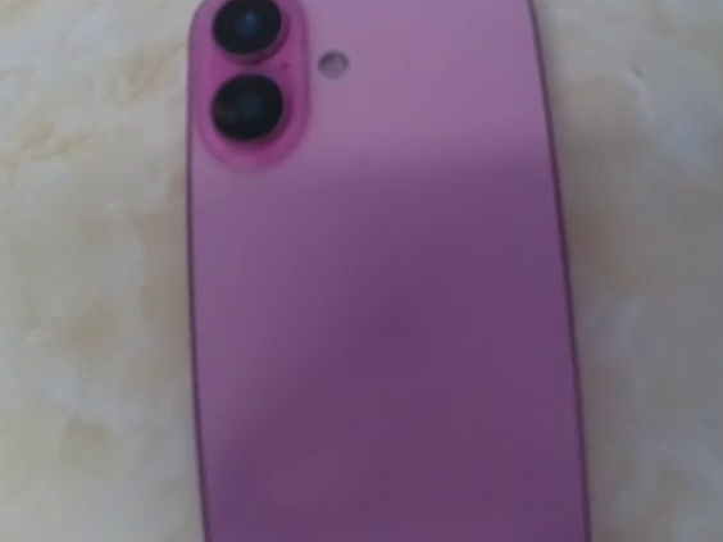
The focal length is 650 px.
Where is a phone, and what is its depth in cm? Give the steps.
Position in the image: (389, 422)
Opposite edges: (192, 292), (565, 270)
Size in pixels = sqrt((565 - 192)**2 + (292 - 270)**2) = 374 px
True size ~ 7.0 cm
Depth = focal length * true size / size in pixels = 650 * 7.0 / 374 = 12.2 cm
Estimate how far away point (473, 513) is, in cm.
11.4
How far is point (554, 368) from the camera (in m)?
0.12
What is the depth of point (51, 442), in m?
0.12
